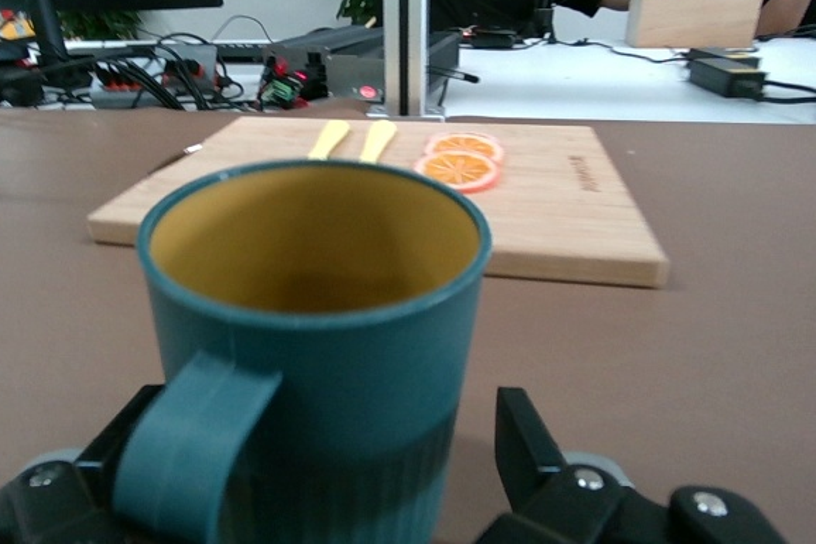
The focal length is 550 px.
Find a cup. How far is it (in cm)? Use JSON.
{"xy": [315, 283], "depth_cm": 16.9}
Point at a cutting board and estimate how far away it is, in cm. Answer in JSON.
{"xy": [566, 219], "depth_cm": 31.2}
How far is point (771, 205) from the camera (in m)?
0.361
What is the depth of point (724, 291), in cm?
27.1
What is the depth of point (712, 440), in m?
0.188
